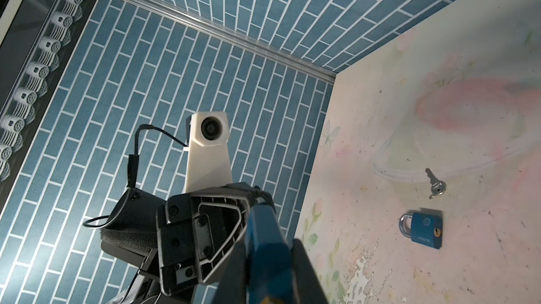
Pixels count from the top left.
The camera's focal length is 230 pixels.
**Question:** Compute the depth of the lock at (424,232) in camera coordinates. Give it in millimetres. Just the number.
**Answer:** 298

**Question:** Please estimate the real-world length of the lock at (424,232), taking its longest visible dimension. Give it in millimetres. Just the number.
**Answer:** 61

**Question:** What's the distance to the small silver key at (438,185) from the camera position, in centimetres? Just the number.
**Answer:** 31.5

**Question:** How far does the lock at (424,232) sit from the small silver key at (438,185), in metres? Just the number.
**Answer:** 0.063

